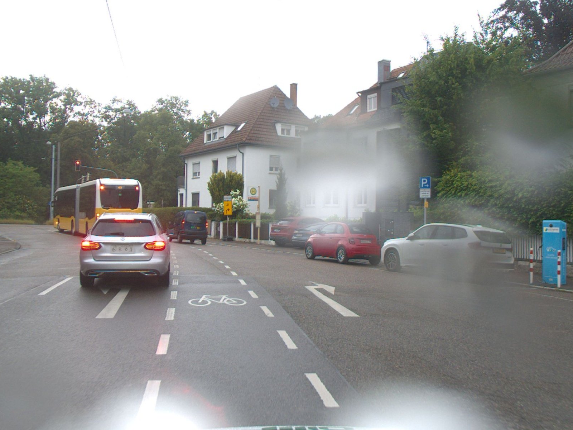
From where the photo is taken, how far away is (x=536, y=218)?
1932 centimetres

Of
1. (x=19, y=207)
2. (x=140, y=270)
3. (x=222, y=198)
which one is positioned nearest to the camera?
(x=140, y=270)

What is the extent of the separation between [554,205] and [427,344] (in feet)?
45.9

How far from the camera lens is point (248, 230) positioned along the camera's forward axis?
37.6m

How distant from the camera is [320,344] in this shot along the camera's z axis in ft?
21.2

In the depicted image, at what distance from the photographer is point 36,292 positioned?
1005cm

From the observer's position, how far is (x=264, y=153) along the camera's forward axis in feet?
166

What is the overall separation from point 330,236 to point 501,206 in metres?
6.31

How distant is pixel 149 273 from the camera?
431 inches

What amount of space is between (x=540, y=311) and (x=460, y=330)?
9.39 feet

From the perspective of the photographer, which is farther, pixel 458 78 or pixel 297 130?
pixel 297 130

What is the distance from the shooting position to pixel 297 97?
182 feet

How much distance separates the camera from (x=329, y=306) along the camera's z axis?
9109 millimetres

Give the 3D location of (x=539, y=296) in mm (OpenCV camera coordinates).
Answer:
(5254, 1621, 12097)

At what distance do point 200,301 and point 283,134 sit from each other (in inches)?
1696

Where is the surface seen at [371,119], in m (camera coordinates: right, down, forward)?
(5.64, -6.04, 38.32)

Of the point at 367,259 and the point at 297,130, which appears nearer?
the point at 367,259

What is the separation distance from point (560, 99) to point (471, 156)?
484 centimetres

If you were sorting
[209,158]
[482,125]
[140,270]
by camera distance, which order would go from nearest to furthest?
[140,270]
[482,125]
[209,158]

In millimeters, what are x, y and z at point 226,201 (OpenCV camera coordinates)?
(-4024, -887, 39007)

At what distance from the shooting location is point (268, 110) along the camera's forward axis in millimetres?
52251

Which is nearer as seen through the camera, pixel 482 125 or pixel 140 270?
pixel 140 270

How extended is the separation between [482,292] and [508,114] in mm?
13322
